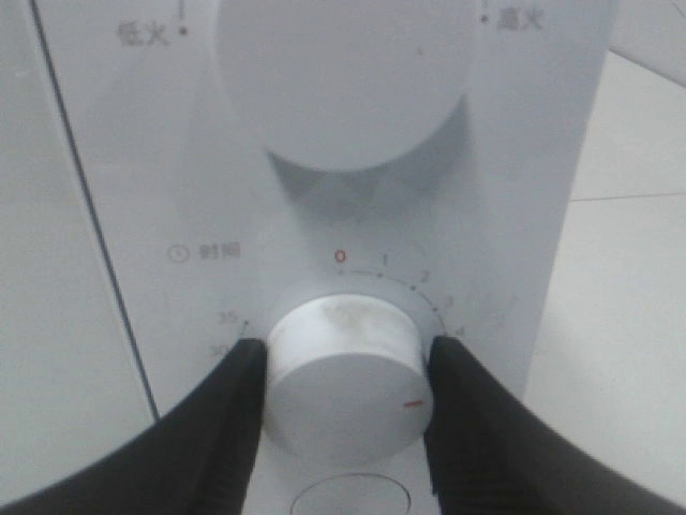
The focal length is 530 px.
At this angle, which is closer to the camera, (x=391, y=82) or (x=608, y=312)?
(x=391, y=82)

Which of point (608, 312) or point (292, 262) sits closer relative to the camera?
point (292, 262)

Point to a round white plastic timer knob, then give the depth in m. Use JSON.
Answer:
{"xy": [343, 377], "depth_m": 0.104}

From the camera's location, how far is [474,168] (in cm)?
10.1

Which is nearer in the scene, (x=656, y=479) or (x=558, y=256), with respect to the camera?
(x=656, y=479)

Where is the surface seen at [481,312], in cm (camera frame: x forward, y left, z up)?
(12.0, -3.1, -1.7)

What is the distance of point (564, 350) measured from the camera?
274 millimetres

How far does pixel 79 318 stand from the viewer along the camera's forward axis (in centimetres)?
11.1

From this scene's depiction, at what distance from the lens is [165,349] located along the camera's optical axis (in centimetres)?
11.7

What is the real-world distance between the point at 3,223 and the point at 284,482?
0.09 m

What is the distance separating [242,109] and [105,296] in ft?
0.18

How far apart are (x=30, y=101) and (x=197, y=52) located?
0.03 metres

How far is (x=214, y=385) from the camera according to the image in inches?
3.59

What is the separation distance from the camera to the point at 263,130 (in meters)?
0.08

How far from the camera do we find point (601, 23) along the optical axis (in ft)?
0.29

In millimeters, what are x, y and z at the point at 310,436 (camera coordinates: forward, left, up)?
(112, 7, -41)

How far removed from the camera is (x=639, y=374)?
0.26 metres

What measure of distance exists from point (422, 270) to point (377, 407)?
29 millimetres
